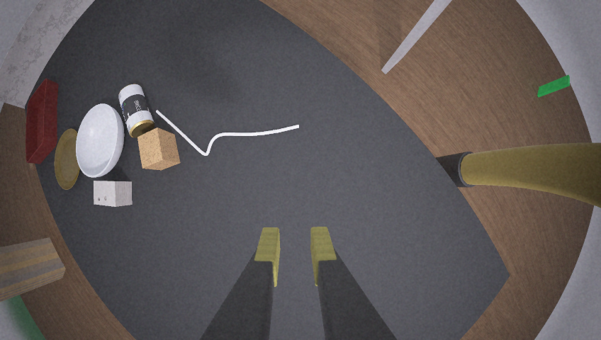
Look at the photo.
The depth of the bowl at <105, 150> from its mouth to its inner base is 5.7 centimeters.
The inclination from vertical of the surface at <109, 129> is 89°.
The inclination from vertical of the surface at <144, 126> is 1°.
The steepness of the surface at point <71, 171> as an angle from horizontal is 0°.
